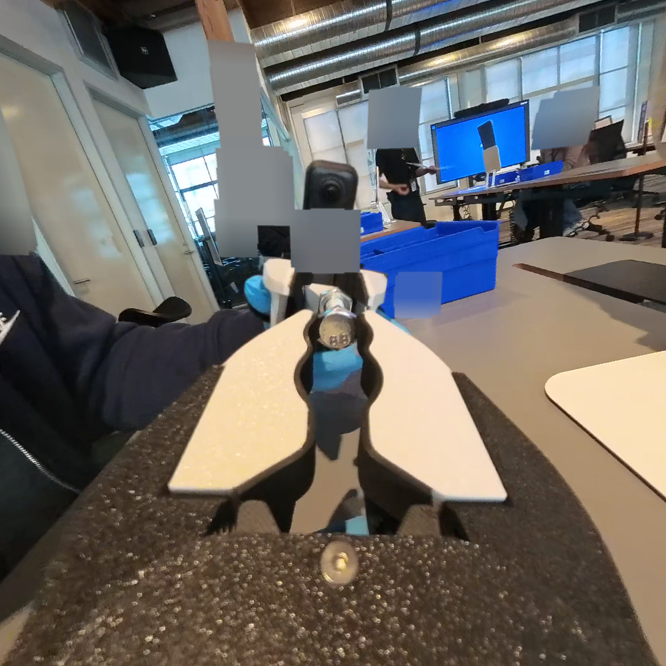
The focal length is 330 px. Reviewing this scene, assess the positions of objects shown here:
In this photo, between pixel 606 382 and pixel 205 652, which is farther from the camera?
pixel 606 382

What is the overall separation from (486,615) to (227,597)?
0.036 m

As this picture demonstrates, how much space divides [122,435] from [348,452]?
27.9 centimetres

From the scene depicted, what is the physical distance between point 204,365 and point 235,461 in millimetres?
306

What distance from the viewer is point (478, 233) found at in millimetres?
468

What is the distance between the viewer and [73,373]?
1.111 feet

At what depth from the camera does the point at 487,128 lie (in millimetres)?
3100

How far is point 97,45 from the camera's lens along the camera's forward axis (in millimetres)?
3083

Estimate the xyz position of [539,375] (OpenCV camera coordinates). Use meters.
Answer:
(0.182, 0.039, 0.285)

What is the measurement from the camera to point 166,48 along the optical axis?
3.635 m

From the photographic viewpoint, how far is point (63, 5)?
2681mm

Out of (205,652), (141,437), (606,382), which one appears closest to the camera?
(205,652)

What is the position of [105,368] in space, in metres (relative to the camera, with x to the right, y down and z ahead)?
(-0.243, 0.039, 0.351)

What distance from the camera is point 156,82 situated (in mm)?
3694

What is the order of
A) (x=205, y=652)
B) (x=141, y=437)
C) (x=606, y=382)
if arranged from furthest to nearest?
(x=606, y=382), (x=141, y=437), (x=205, y=652)

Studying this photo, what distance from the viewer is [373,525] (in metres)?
0.192

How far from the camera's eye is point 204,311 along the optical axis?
4.141m

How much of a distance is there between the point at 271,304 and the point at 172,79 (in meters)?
4.831

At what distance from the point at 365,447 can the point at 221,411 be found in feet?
0.119

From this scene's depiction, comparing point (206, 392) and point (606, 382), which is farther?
point (606, 382)

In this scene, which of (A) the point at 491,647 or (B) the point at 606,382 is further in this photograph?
(B) the point at 606,382

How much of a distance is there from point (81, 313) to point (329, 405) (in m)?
0.287

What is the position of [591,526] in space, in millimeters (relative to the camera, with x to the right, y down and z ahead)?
(48, 36, 59)
